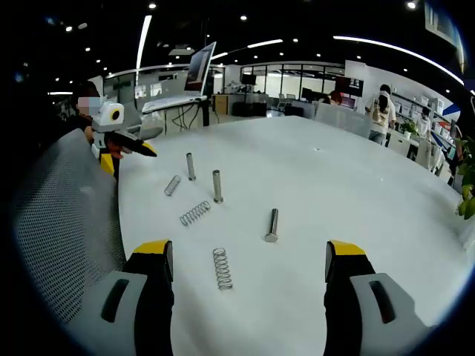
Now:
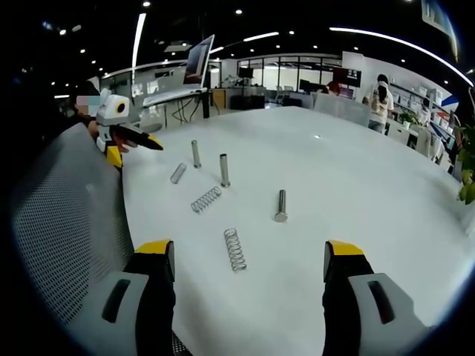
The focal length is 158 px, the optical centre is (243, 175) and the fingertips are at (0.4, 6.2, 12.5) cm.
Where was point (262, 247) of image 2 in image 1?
[250, 267]
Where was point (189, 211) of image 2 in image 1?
[178, 224]
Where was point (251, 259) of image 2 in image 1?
[238, 280]
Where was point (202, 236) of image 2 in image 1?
[190, 251]
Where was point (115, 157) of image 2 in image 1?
[108, 165]
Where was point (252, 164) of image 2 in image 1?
[247, 178]
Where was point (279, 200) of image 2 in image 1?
[271, 219]
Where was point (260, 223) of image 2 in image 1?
[250, 243]
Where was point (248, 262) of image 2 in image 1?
[235, 282]
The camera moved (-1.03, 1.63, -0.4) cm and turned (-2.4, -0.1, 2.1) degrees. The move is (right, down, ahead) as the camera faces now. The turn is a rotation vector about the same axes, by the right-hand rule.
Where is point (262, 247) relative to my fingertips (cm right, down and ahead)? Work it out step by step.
In image 1: (250, 267)
Lens distortion: too large to triangulate
Estimated depth ≈ 16.8 cm
Right of the camera ≈ 2.2 cm
Down from the camera ≈ 8.3 cm
From the fingertips = (right, down, depth) - fingertips = (2.2, 8.3, 16.8) - (0.4, 6.2, 12.5) = (1.8, 2.1, 4.3) cm
Between the fingers? no
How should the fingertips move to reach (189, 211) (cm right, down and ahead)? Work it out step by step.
In image 1: (178, 224)
Lens distortion: small
Without the rotation = (178, 224) rotated by (2.4, 0.1, -2.1) degrees = (181, 219)
Shift in x = 181 - 189 = -8 px, too small to triangulate
Estimated depth ≈ 21.8 cm
Right of the camera ≈ -7.9 cm
Down from the camera ≈ 5.2 cm
From the fingertips = (right, down, depth) - fingertips = (-7.9, 5.2, 21.8) - (0.4, 6.2, 12.5) = (-8.3, -1.0, 9.3) cm
Between the fingers? no
